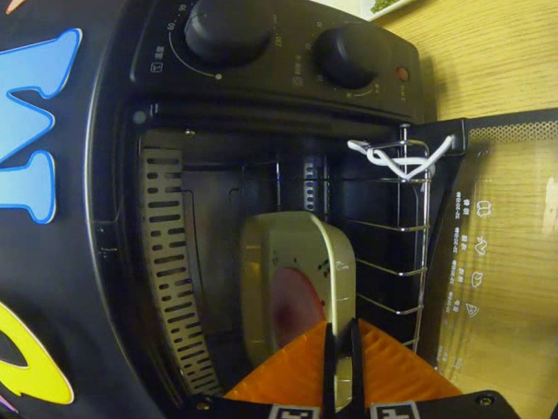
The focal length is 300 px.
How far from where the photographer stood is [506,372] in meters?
0.118

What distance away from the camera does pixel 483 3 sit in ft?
0.353

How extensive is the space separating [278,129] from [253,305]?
0.155 meters

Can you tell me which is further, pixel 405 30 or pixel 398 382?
pixel 405 30

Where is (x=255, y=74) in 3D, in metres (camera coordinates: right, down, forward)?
(-0.012, -0.064, 0.112)

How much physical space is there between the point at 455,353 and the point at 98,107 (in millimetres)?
261

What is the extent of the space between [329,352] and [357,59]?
14.9 cm

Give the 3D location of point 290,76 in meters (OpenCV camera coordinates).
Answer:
(0.003, -0.066, 0.118)

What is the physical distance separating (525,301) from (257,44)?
0.202m

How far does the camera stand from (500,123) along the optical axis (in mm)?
94

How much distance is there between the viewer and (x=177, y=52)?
9.8 cm

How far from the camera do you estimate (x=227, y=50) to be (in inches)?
3.89

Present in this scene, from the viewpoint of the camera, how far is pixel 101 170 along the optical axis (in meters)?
0.095

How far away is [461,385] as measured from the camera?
15.0 centimetres

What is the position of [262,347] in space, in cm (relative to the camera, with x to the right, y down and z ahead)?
(-1.8, 12.3, 21.1)

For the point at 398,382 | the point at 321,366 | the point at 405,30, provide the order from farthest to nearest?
1. the point at 405,30
2. the point at 321,366
3. the point at 398,382

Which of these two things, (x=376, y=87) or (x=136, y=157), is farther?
(x=376, y=87)

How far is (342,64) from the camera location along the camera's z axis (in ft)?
0.388

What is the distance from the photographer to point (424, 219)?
0.414 feet

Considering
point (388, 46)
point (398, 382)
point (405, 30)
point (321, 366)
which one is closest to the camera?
point (398, 382)

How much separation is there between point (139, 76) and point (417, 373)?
0.534 feet

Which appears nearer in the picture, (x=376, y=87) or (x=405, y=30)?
(x=376, y=87)

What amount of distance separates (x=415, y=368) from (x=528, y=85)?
0.556 ft
